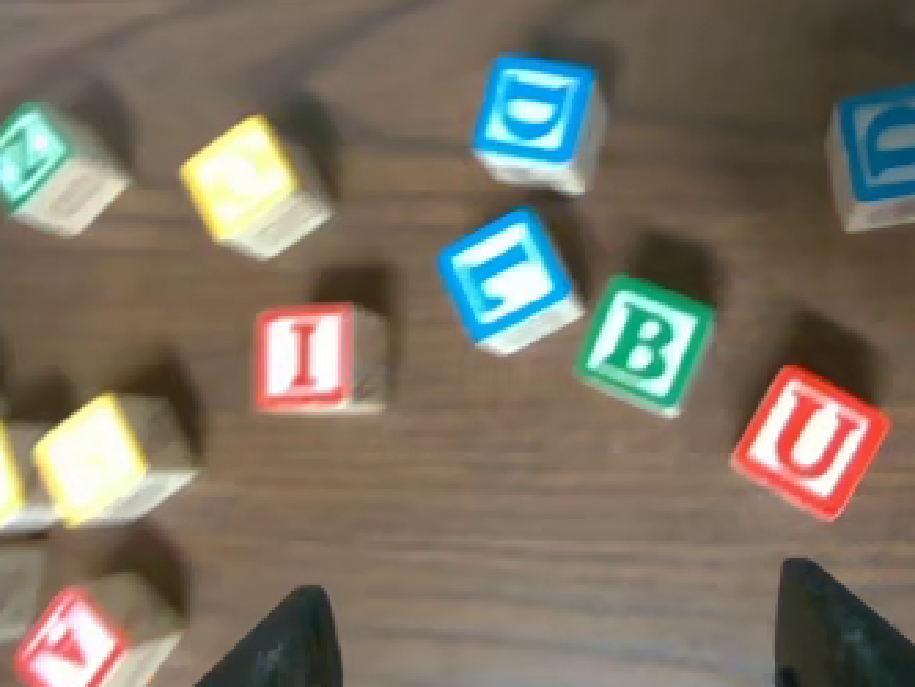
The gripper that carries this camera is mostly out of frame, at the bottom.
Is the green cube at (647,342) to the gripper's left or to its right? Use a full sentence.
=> To center on the green cube at (647,342), the arm must translate right.
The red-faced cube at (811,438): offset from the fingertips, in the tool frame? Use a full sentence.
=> It's 7.1 cm to the right, 4.9 cm down and 12.4 cm forward in the gripper's frame.
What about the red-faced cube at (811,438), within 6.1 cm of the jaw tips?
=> No
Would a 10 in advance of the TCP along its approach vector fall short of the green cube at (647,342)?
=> No
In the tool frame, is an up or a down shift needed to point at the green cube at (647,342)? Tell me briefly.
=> Go down.
